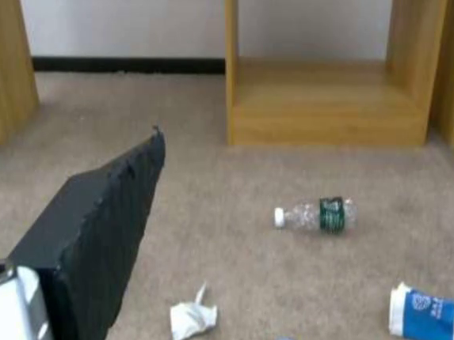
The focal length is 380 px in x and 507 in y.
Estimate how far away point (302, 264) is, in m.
0.758
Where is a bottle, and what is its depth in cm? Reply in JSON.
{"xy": [317, 215], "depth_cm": 80.8}
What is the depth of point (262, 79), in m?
1.249
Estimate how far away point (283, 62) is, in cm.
137.2
